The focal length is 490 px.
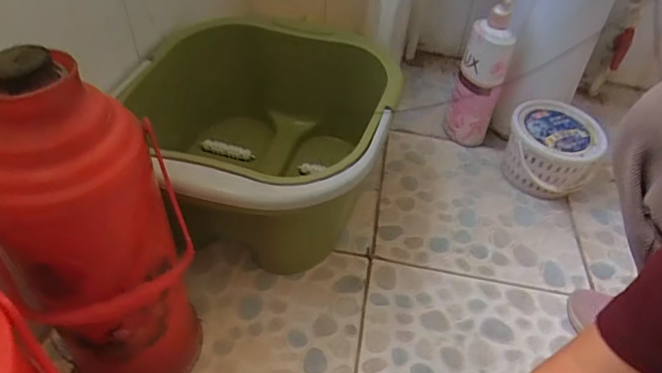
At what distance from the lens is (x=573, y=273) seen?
0.677 m

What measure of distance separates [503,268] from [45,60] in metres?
0.585

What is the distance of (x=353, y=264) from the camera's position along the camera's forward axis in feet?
2.159

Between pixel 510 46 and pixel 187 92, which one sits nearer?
pixel 510 46

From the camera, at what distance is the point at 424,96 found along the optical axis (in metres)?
1.018

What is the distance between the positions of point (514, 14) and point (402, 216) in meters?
0.335

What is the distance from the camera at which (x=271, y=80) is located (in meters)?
0.980

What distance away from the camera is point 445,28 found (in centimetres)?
106.2

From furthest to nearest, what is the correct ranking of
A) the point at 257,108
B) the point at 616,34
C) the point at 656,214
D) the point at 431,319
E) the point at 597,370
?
1. the point at 257,108
2. the point at 616,34
3. the point at 431,319
4. the point at 656,214
5. the point at 597,370

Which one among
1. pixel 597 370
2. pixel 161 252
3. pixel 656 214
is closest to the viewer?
pixel 597 370

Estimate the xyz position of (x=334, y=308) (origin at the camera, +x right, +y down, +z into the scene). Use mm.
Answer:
(4, 151, 604)

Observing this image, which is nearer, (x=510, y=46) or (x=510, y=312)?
(x=510, y=312)

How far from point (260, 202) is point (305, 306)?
0.590 feet

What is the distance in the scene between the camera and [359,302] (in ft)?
2.001

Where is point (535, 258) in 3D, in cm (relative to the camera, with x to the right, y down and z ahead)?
(28.9, 10.1, 69.3)

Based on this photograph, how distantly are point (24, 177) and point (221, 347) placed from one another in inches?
12.73

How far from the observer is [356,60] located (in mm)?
1018

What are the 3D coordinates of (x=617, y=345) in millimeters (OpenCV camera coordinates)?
(174, 97, 298)

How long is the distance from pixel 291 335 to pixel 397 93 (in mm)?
321

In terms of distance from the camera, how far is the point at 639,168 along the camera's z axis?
13.87 inches

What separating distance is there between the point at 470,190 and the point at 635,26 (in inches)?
17.62

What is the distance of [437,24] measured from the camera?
3.334 ft

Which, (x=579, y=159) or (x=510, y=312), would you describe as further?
(x=579, y=159)
